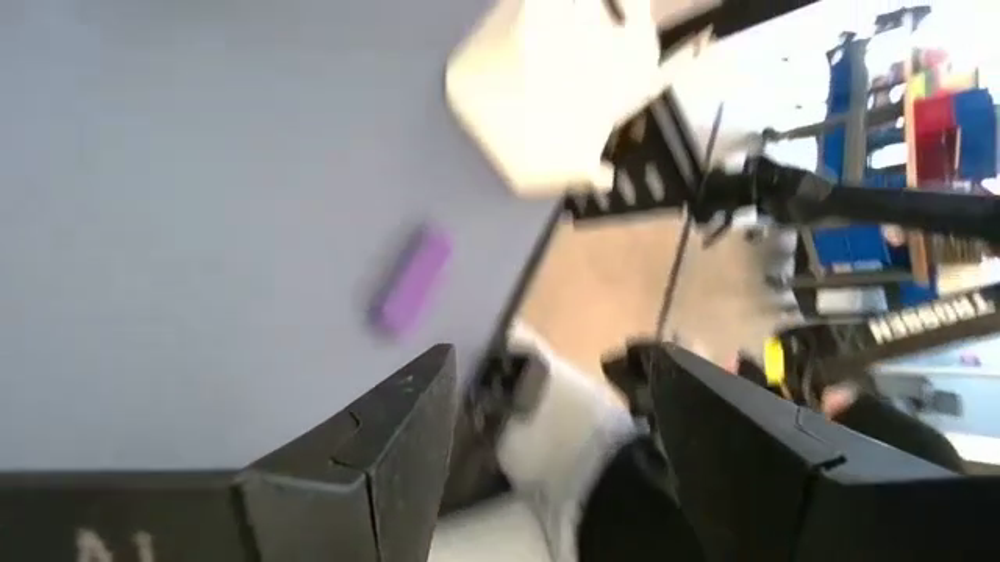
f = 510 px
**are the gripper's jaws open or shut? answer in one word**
open

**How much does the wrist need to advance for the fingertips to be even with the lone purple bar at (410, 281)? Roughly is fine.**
21 cm.

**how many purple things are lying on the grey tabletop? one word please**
one

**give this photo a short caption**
gripper near a purple block on a table

